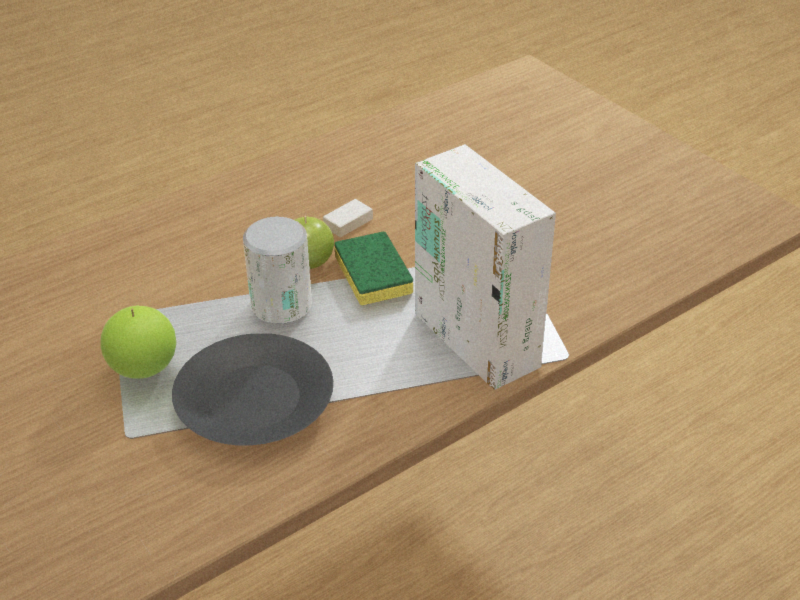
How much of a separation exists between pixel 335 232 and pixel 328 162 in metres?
0.17

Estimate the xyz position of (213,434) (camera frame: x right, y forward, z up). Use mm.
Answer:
(-197, 1233, -142)

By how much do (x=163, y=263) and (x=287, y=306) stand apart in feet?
0.70

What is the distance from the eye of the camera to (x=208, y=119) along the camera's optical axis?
3.09 m

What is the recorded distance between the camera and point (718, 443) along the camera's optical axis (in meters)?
2.18

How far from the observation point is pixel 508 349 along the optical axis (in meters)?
1.28

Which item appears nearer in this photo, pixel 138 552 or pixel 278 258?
pixel 138 552

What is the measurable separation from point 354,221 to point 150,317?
13.67 inches

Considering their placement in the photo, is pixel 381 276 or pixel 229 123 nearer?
pixel 381 276

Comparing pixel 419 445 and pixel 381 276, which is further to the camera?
pixel 381 276

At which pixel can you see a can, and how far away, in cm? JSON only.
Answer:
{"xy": [277, 269], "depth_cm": 133.6}

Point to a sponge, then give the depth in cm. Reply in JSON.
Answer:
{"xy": [373, 268], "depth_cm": 143.6}

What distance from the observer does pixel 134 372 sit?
4.224 ft

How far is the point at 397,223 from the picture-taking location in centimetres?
155.3

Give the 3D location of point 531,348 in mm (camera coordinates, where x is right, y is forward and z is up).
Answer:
(147, 1300, -54)

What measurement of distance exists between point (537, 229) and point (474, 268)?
8.8 cm

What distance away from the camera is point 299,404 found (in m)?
1.28

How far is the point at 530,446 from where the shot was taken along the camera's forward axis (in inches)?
85.63

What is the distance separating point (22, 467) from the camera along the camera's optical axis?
122.4 centimetres
